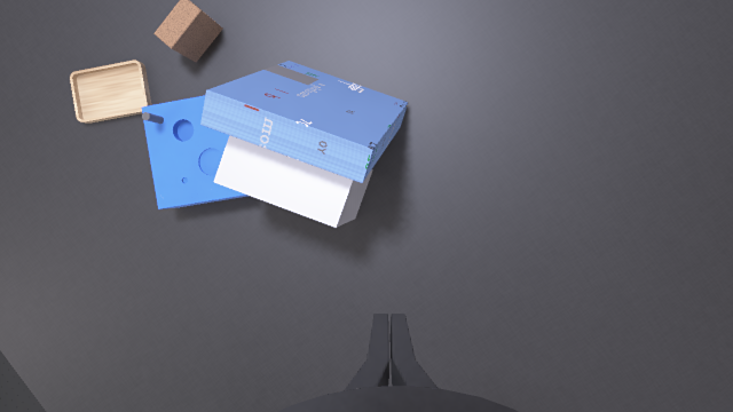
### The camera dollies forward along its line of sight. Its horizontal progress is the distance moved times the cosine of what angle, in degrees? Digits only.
84

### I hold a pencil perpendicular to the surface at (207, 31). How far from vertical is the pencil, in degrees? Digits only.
90

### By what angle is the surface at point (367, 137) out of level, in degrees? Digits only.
69

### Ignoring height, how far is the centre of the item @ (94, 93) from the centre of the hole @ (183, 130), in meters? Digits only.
0.11

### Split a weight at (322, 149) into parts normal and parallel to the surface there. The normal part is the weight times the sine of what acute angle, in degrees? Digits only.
69

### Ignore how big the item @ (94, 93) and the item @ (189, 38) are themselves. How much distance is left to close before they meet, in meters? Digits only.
0.05

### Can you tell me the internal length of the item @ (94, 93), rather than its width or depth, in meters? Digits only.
0.08

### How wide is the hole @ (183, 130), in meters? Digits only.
0.02

